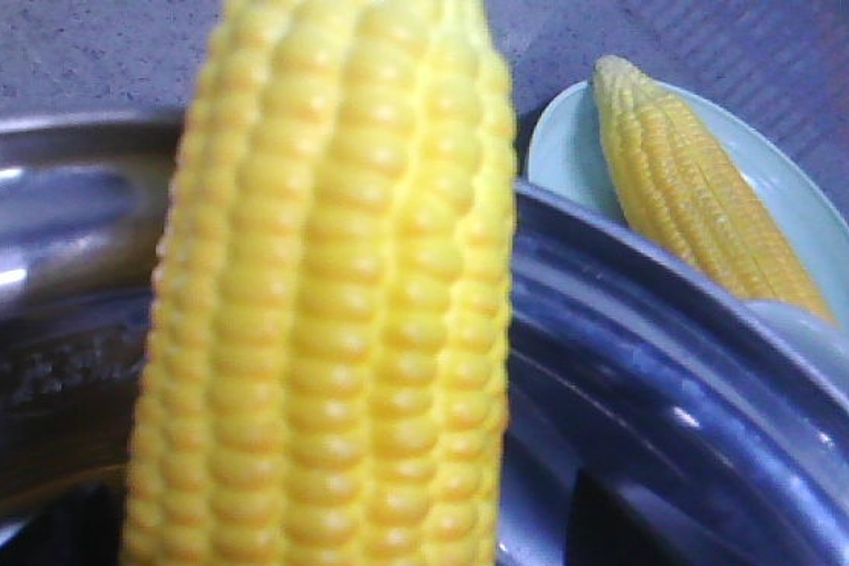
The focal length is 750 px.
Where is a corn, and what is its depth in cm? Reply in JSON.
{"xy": [317, 447], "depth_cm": 8.2}
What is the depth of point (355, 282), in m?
0.082
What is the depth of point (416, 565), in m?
0.085
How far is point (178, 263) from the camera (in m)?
0.087
